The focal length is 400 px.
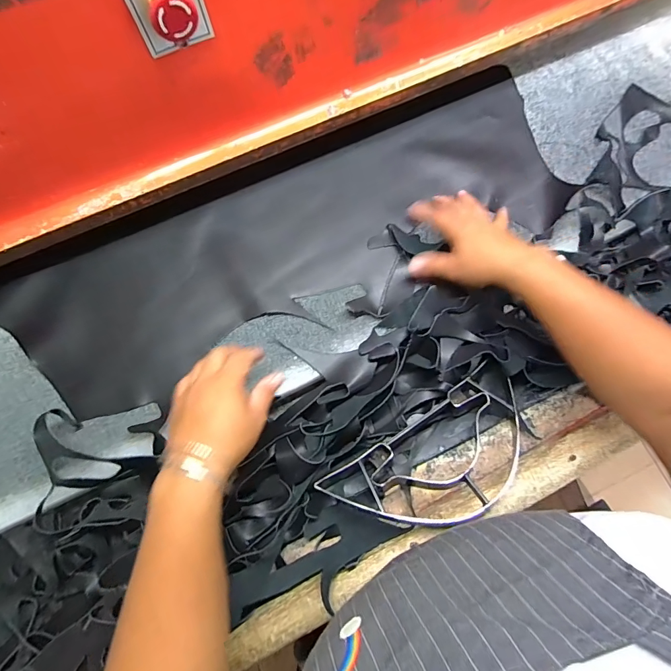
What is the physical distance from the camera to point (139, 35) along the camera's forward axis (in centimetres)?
34.5

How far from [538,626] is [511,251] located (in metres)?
0.347

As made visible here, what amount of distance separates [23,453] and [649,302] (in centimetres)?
79.7

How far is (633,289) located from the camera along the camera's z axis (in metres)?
0.515

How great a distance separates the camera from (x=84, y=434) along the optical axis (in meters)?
0.470

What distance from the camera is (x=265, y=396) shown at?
1.289 feet

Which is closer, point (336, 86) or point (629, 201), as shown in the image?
point (336, 86)

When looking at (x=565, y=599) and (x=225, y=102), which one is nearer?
(x=565, y=599)

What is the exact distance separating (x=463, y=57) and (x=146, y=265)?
0.496 meters

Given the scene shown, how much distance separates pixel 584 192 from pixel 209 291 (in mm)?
518

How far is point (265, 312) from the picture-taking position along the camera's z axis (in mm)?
504

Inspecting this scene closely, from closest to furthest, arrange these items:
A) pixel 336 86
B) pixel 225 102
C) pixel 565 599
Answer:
pixel 565 599
pixel 225 102
pixel 336 86

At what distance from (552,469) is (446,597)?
0.262 metres

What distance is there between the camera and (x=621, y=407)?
1.246 ft

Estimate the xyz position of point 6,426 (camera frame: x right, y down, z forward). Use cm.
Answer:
(-38.8, 10.7, 47.3)

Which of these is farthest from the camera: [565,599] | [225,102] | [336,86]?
[336,86]

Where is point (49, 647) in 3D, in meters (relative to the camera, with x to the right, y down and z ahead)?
(-0.290, 0.317, 0.407)

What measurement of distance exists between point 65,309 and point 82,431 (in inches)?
6.39

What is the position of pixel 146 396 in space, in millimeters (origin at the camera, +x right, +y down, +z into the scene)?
(-229, 74, 483)

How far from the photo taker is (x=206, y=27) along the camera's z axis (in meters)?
0.359

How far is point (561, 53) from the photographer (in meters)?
0.592

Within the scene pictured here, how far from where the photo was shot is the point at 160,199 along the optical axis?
19.27 inches
